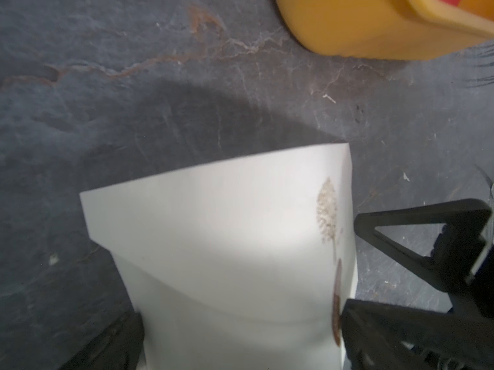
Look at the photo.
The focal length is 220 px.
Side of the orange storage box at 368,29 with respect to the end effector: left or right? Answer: right
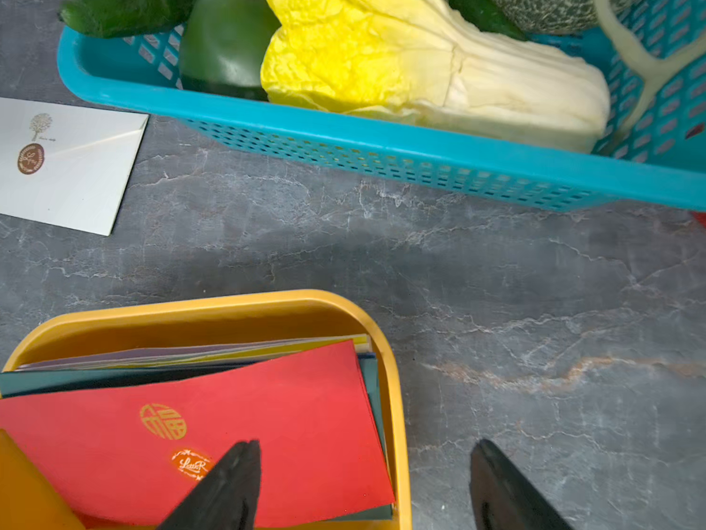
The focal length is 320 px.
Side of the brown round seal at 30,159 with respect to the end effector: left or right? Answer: left
